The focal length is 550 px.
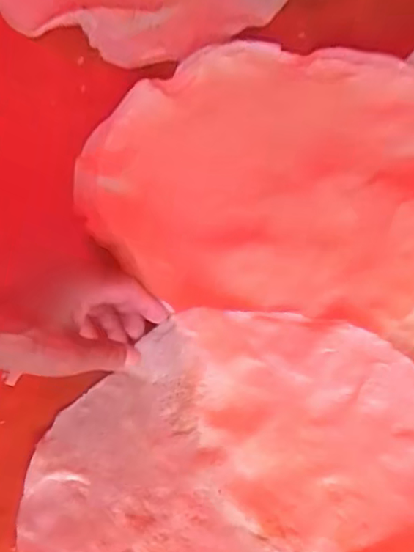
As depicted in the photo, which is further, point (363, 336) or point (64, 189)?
point (64, 189)

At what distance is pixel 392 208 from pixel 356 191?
3.8 cm

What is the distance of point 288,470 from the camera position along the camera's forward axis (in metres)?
0.39

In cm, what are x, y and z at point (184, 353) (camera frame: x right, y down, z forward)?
(-1.8, 6.3, 43.2)

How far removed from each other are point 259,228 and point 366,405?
7.38 inches

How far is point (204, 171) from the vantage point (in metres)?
0.56

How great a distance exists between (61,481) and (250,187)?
1.030ft

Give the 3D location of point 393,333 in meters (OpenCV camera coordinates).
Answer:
(0.150, 0.049, 0.446)

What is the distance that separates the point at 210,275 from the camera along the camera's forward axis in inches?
18.96

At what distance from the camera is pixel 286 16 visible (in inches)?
28.92

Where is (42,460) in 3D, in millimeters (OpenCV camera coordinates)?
(-128, 142, 403)

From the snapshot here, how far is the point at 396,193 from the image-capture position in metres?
0.53

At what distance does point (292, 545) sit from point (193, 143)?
15.38 inches

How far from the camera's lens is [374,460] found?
39.2 centimetres

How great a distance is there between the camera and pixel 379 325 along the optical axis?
448mm

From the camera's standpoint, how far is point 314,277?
1.589 ft

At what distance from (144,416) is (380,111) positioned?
39.7 cm

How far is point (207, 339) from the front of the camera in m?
0.43

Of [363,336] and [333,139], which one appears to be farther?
[333,139]

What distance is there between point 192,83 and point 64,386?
345mm
